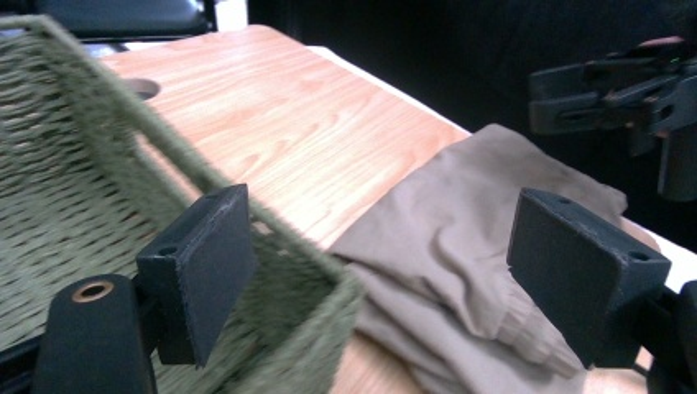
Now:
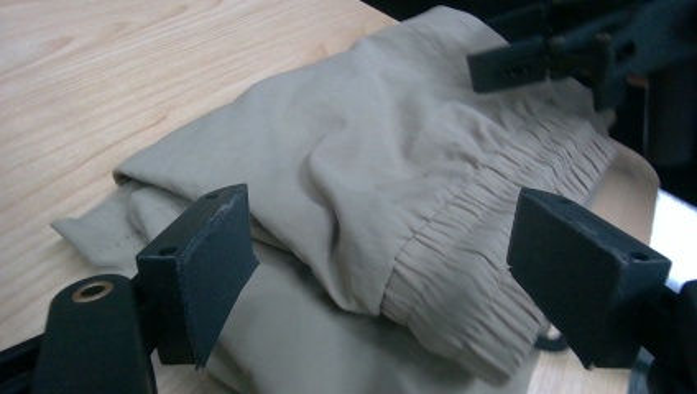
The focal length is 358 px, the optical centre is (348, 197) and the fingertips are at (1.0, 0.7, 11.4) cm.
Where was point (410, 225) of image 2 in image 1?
[509, 287]
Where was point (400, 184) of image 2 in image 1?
[489, 258]
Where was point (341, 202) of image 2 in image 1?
[470, 271]
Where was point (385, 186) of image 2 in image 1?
[481, 259]
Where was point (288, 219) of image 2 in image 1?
[445, 283]
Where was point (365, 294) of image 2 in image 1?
[490, 326]
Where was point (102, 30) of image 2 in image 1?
[273, 147]
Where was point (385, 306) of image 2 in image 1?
[501, 333]
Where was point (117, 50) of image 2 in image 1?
[286, 161]
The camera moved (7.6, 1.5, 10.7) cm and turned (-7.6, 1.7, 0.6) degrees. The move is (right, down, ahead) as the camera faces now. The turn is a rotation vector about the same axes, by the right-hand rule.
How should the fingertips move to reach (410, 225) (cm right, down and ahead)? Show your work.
Match in image 1: (509, 287)
Lens distortion: small
Without the rotation = (509, 287) rotated by (7.6, -1.7, -0.6) degrees = (493, 235)
Shift in x = 493 - 410 = 83 px
Pixels from centre = 493 - 348 = 145 px
Depth = (focal length × move right - pixels from centre × move ahead) / shift = (358 × 7.6 - 145 × 10.7) / 83 = (2720.8 - 1551.5) / 83 = 1169.3 / 83 = 14.1 cm
Right of the camera = (x - centre x) × depth / focal length = (410 - 348) × 14.1 / 358 = 2.4 cm
Down from the camera = (y - centre y) × depth / focal length = (225 - 197) × 14.1 / 358 = 1.1 cm
From the fingertips = (right, down, depth) - fingertips = (2.4, 1.1, 14.1) - (1.0, 0.7, 11.4) = (1.4, 0.4, 2.7) cm
Is that point where the fingertips would close? no
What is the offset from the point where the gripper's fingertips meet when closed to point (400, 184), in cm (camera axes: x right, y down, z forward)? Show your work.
Match in image 1: (489, 258)
Lens distortion: small
Without the rotation = (489, 258) rotated by (7.6, -1.7, -0.6) degrees = (475, 208)
Shift in x = 475 - 400 = 75 px
Pixels from centre = 475 - 348 = 127 px
Depth = (focal length × move right - pixels from centre × move ahead) / shift = (358 × 7.6 - 127 × 10.7) / 75 = (2720.8 - 1358.9) / 75 = 1361.9 / 75 = 18.2 cm
Right of the camera = (x - centre x) × depth / focal length = (400 - 348) × 18.2 / 358 = 2.6 cm
Down from the camera = (y - centre y) × depth / focal length = (184 - 197) × 18.2 / 358 = -0.7 cm
From the fingertips = (right, down, depth) - fingertips = (2.6, -0.7, 18.2) - (1.0, 0.7, 11.4) = (1.6, -1.4, 6.8) cm
Is that point where the fingertips would close? no
